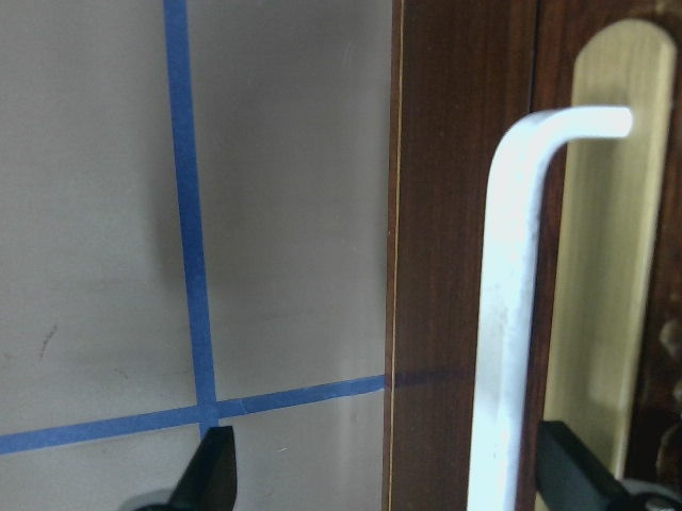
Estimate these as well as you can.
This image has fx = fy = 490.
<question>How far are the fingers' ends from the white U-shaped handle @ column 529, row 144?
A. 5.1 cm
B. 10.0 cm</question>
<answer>B</answer>
